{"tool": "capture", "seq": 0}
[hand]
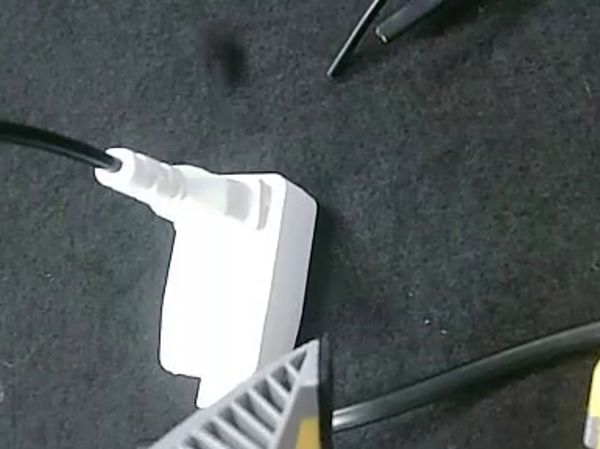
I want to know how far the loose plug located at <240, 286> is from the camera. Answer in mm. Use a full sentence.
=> The range from the camera to the loose plug located at <240, 286> is 162 millimeters.
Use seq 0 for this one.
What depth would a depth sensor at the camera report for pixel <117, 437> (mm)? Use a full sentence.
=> In camera coordinates, pixel <117, 437> has a depth of 187 millimeters.
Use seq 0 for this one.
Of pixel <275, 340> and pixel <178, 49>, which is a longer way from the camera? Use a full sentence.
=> From the camera's viewpoint, the farther of pixel <275, 340> and pixel <178, 49> is pixel <178, 49>.
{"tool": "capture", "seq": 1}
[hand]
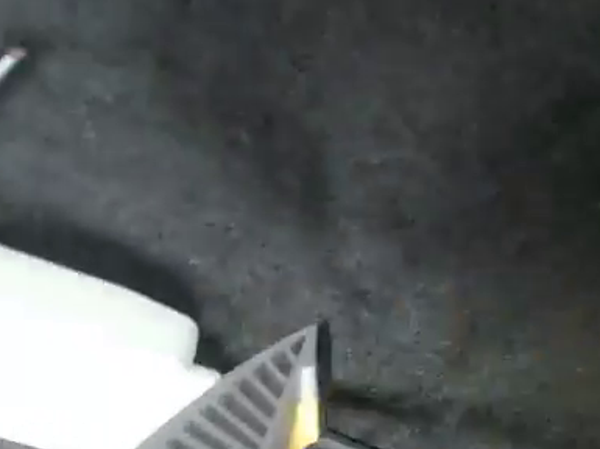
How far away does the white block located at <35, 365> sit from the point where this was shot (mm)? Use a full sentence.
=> The range from the camera to the white block located at <35, 365> is 137 millimeters.
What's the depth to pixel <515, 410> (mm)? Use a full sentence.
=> The range from the camera to pixel <515, 410> is 157 millimeters.
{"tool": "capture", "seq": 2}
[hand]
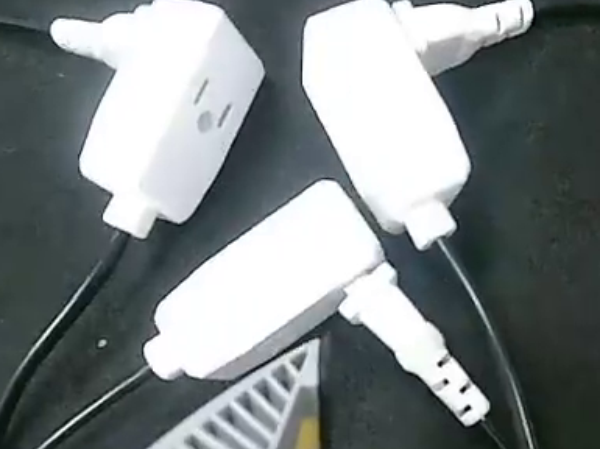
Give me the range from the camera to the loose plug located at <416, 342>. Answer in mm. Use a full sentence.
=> By my estimate, the loose plug located at <416, 342> is 149 millimeters from the camera.
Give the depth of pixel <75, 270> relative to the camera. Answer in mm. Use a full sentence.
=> Pixel <75, 270> lies at roughly 189 millimeters from the camera.
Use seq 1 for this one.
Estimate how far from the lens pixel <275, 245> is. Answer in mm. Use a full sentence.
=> Pixel <275, 245> lies at roughly 141 millimeters from the camera.
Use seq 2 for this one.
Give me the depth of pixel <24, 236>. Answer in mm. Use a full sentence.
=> Measured from the camera, pixel <24, 236> is 195 millimeters away.
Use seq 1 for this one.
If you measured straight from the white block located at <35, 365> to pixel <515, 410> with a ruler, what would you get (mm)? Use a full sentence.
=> In the real scene, the white block located at <35, 365> and pixel <515, 410> are separated by 101 millimeters, point to point.
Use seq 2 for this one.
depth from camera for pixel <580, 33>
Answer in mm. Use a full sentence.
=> Looking through the camera, pixel <580, 33> is about 178 millimeters away.
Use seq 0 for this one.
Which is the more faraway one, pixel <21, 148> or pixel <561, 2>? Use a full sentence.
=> Between pixel <21, 148> and pixel <561, 2>, the object deeper in the scene is pixel <21, 148>.
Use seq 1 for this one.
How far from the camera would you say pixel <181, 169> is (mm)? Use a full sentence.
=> Pixel <181, 169> appears at a camera distance of 136 millimeters.
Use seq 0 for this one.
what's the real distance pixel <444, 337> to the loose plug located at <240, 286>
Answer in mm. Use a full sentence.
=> Between pixel <444, 337> and the loose plug located at <240, 286>, the distance is 47 millimeters.
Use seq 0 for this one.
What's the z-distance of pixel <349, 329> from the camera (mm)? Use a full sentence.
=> The z-distance from the camera to pixel <349, 329> is 166 millimeters.
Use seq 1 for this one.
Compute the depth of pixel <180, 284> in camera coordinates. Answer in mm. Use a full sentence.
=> The distance from the camera to pixel <180, 284> is 147 millimeters.
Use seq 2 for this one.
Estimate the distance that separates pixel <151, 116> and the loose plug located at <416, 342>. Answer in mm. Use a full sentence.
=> The estimated distance from the loose plug located at <416, 342> to pixel <151, 116> is 78 millimeters.
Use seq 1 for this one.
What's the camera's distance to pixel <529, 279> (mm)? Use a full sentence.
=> From the lens, pixel <529, 279> is about 141 millimeters away.
